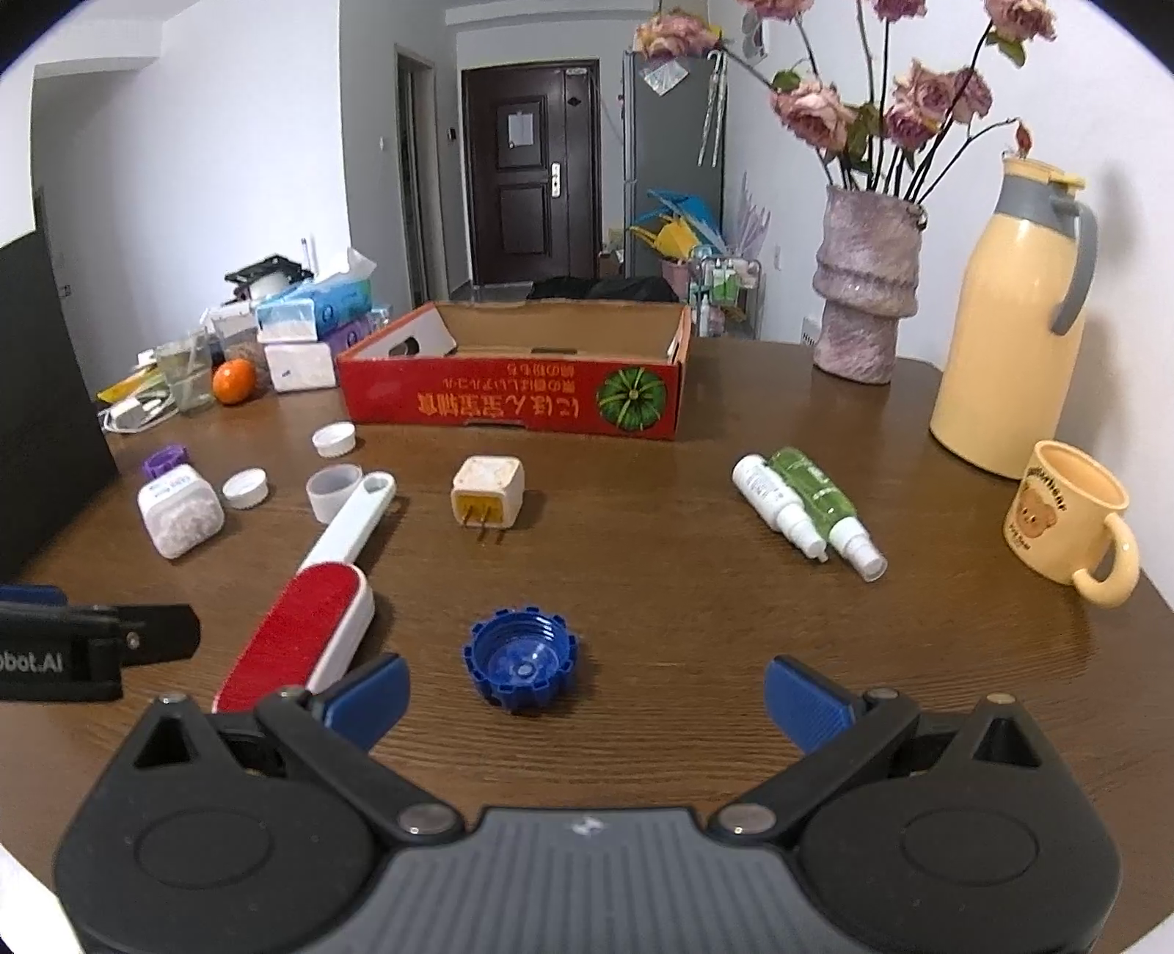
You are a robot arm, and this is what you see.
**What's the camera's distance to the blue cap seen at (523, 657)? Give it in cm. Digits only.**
27.6

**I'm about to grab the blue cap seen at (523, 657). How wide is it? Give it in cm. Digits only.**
5.5

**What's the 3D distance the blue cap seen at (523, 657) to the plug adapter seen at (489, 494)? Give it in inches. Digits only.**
4.9

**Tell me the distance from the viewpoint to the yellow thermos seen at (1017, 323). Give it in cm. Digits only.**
35.7

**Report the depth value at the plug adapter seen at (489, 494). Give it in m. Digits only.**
0.355

